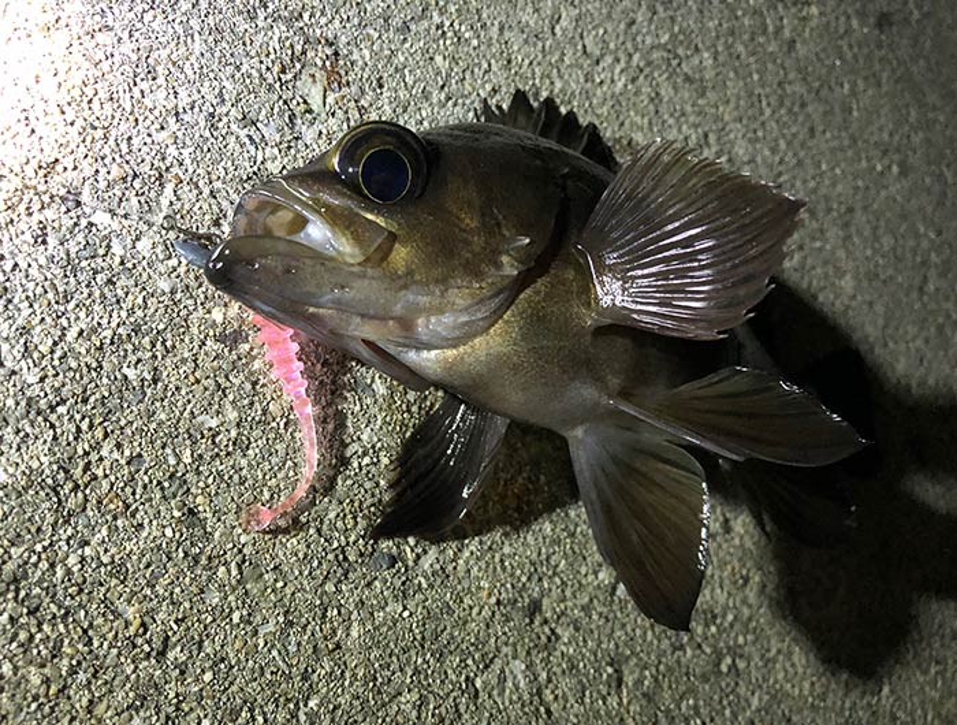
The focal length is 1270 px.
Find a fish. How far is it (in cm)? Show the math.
Position in the image: (544, 316)
Endpoints: (260, 185), (840, 458)
Span in the image = √((840 − 260)² + (458 − 185)²) = 641 px
Actual span ≈ 10.8 cm
Distance from the camera = focal length × actual span / span in the image = 1270 × 10.8 / 641 = 21.4 cm
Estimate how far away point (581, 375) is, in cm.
22.5
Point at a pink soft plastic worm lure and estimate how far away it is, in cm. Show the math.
Position in the image: (301, 408)
Endpoints: (274, 525), (287, 328)
Span in the image = √((287 − 274)² + (525 − 328)²) = 197 px
Actual span ≈ 3.8 cm
Distance from the camera = focal length × actual span / span in the image = 1270 × 3.8 / 197 = 24.5 cm
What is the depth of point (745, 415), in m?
0.218
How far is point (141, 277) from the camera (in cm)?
24.4
